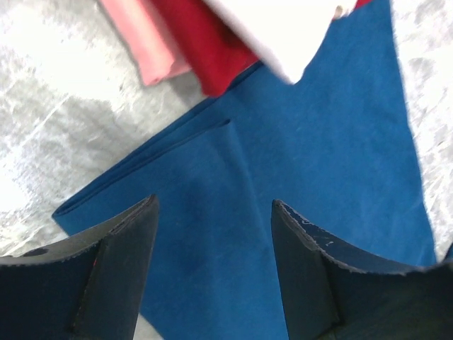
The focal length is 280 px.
Q: left shift needed to align gripper with the pale pink cloth near x=140, y=25?
A: yep
Q: How far ahead of the fingertips, in the direction they point, is the pale pink cloth near x=140, y=25? (Unit: meters)
A: ~0.069 m
Q: How far are you from the blue cloth near x=323, y=144? Measure from the fingertips. (Unit: meters)
A: ~0.144 m
